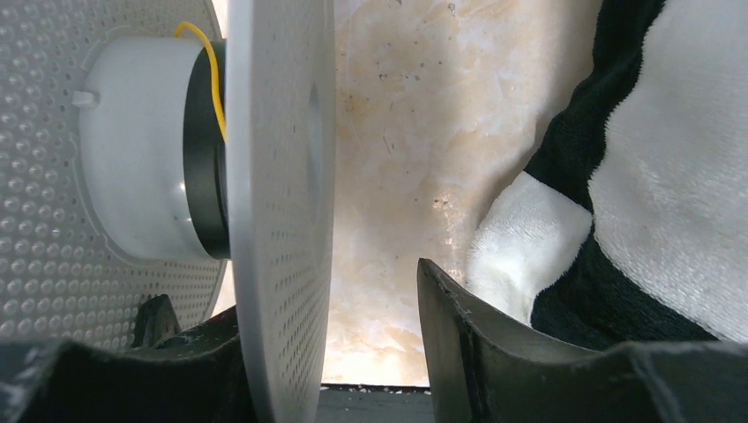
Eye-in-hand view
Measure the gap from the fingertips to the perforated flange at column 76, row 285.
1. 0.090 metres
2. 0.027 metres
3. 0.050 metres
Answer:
1
